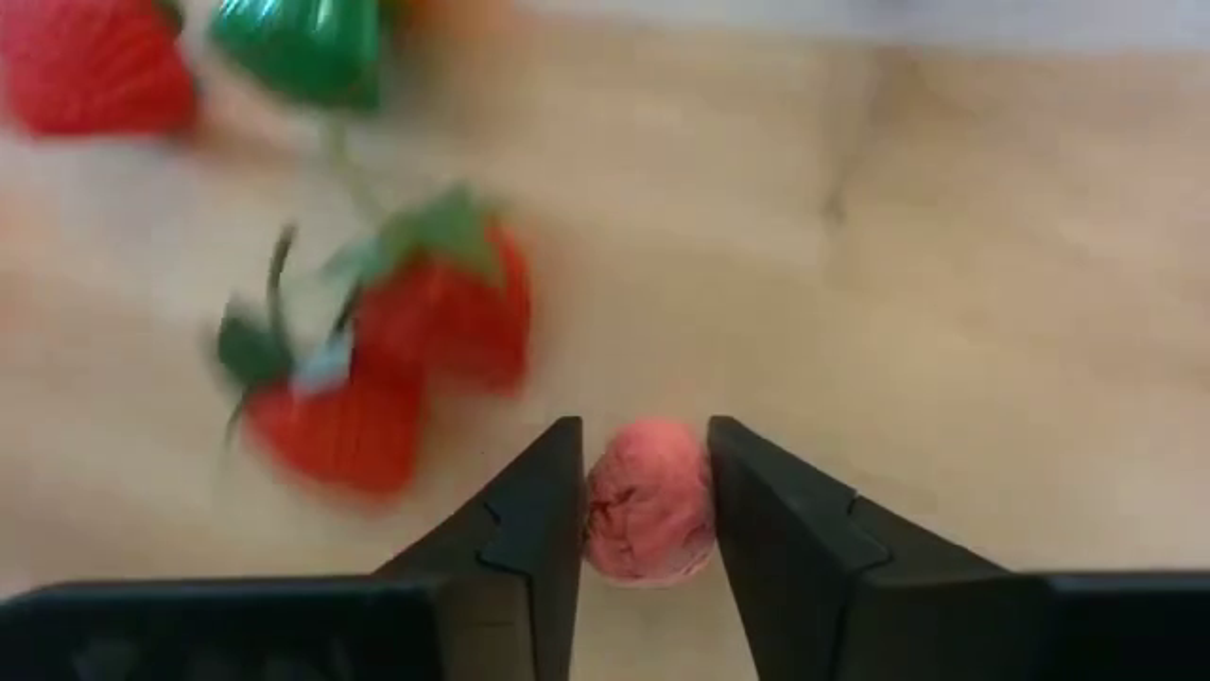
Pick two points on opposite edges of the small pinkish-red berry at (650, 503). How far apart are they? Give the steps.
Physical size ≈ 2.7 cm
Endpoints: (650, 419), (650, 585)
Size in the image = 585 − 419 = 166 px
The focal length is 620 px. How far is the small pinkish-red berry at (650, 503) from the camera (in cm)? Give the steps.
Distance = focal length × physical size ÷ size in the image = 620 × 2.7 ÷ 166 = 10.1 cm
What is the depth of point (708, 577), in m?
0.118
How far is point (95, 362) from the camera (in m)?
0.153
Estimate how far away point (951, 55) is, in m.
0.108
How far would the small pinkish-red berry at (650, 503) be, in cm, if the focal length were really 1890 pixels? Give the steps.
Distance = focal length × physical size ÷ size in the image = 1890 × 2.7 ÷ 166 = 30.7 cm
